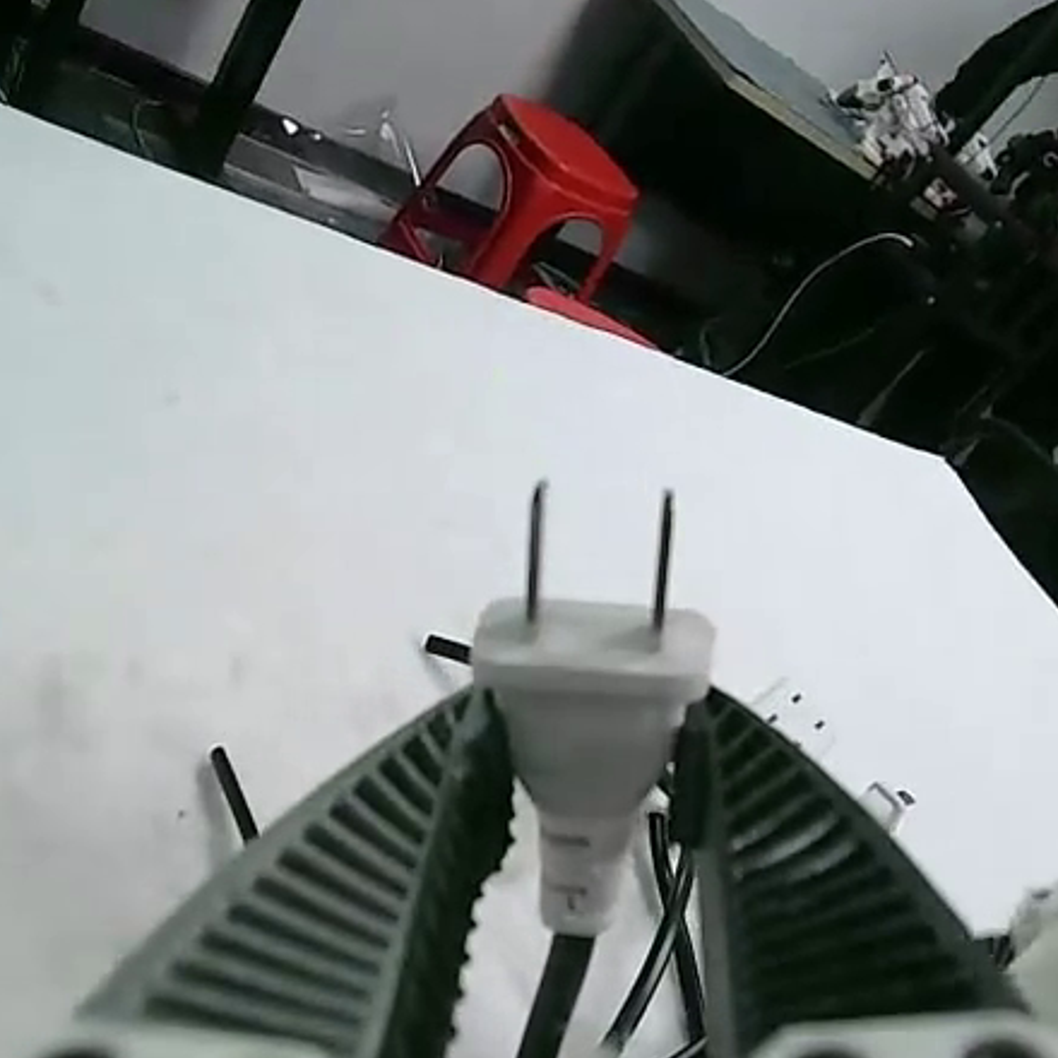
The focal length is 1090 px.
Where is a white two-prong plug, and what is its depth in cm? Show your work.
Position in the image: (595, 684)
Edge pixels: (473, 654), (674, 740)
Span in the image = √((674 − 473)² + (740 − 654)²) = 219 px
Physical span ≈ 2.3 cm
Distance = focal length × physical span ÷ span in the image = 1090 × 2.3 ÷ 219 = 11.4 cm
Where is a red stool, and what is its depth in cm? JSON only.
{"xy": [563, 179], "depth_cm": 173.7}
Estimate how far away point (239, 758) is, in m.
0.25
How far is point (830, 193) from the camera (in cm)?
209.5
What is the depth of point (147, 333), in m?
0.33
